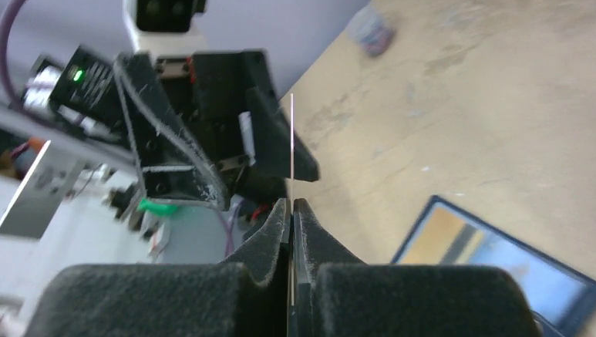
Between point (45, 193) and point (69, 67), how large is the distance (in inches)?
26.93

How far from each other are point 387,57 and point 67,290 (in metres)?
0.550

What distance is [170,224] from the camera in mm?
974

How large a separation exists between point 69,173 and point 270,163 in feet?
2.517

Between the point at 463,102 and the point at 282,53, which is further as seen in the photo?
the point at 282,53

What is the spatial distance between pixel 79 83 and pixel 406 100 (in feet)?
1.226

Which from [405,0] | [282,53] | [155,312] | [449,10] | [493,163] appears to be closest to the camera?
[155,312]

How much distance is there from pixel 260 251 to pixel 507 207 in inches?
11.50

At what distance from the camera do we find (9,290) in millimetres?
1197

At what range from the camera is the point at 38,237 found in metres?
0.816

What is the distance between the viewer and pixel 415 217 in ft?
1.208

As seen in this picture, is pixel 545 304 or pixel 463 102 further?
pixel 463 102

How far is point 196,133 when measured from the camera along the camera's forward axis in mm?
250

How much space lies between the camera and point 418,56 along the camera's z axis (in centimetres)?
47.1

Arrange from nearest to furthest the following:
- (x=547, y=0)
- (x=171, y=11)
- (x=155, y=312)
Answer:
(x=155, y=312)
(x=171, y=11)
(x=547, y=0)

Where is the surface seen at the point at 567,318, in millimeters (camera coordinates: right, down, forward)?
(188, 105, 232)

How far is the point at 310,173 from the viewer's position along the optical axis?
0.740 ft

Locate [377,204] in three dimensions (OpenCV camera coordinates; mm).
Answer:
(99, 45, 418)

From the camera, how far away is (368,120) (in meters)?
0.496

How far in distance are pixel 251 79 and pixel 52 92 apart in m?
0.161

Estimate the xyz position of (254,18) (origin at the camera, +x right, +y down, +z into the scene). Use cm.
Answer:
(-9.0, -30.8, 68.5)

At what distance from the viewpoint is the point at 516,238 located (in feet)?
0.931
